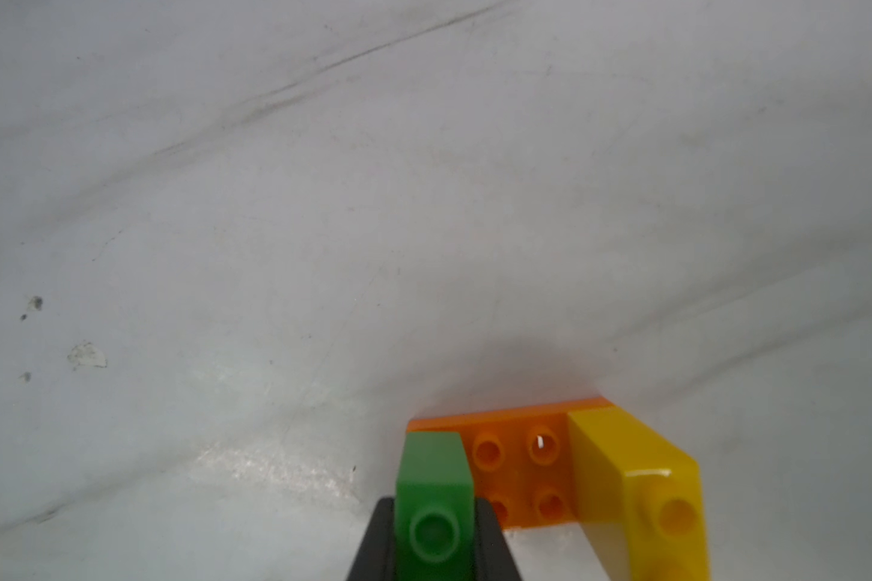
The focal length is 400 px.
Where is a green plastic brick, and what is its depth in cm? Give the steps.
Location: (435, 481)
Edges: (396, 544), (472, 545)
Size in the image = √((472 - 396)² + (545 - 544)²) = 76 px
Real size ≈ 1.4 cm
Depth = focal length · real size / size in the image = 400 · 1.4 / 76 = 7.4 cm
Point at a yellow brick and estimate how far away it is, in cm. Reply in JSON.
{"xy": [635, 478], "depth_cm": 8.2}
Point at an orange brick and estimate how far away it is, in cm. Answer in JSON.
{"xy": [515, 441], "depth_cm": 11.7}
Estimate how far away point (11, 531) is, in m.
0.13
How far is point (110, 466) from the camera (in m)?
0.13
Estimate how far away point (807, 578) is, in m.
0.13
